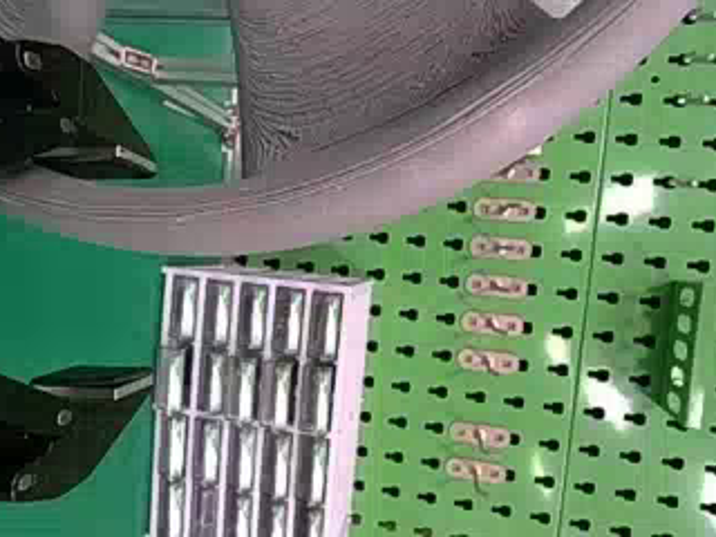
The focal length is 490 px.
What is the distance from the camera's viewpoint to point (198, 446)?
0.555 meters

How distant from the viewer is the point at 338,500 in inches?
22.38

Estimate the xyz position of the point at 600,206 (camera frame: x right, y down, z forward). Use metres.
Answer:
(0.307, -0.078, 0.608)

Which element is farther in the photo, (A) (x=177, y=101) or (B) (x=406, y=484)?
(B) (x=406, y=484)

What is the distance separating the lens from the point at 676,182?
1.946 ft

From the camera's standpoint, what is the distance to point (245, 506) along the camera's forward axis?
54.0cm

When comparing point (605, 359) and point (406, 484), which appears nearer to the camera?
point (605, 359)

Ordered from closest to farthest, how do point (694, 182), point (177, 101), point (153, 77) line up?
point (153, 77) → point (177, 101) → point (694, 182)

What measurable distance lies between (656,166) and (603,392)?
291 mm

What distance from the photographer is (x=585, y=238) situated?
2.010 ft

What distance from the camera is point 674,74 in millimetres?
589

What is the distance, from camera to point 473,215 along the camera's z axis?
637 millimetres

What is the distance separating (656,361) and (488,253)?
245 millimetres

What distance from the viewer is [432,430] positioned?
65.8cm

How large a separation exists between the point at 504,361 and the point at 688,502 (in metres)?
0.282

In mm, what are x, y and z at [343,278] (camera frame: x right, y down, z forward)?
(-18, 13, 617)

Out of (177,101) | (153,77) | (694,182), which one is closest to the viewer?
(153,77)

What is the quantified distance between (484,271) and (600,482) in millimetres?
308

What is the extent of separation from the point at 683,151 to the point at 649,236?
110 mm

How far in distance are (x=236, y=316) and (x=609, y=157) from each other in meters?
0.496

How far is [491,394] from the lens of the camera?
2.090 feet

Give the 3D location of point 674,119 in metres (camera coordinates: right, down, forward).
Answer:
(0.389, -0.183, 0.590)

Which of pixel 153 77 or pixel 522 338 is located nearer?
pixel 153 77
